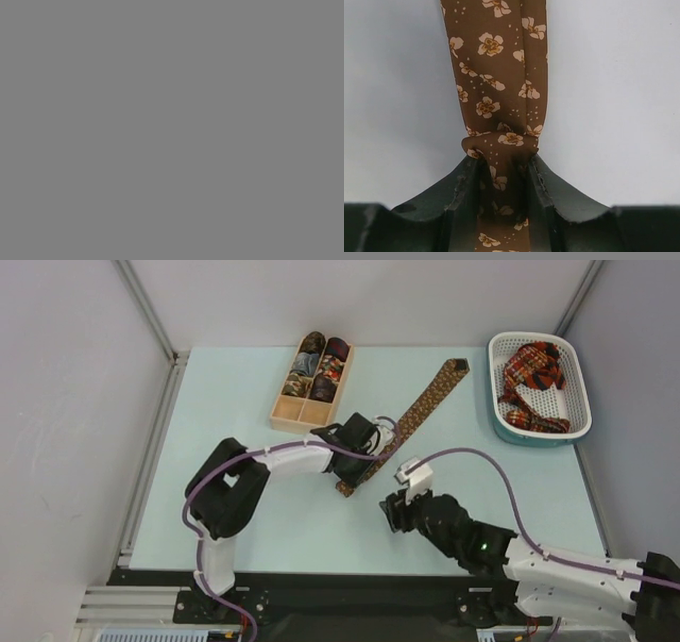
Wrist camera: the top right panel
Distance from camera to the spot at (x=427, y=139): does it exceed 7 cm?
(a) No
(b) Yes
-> (b)
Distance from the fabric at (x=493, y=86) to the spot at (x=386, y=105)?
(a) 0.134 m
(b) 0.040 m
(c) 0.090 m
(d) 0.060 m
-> (d)
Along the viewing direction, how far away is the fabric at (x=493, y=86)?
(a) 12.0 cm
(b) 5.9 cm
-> (a)
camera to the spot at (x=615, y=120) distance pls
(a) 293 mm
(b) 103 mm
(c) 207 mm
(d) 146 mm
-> (d)
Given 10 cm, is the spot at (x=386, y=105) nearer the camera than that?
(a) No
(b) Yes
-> (a)
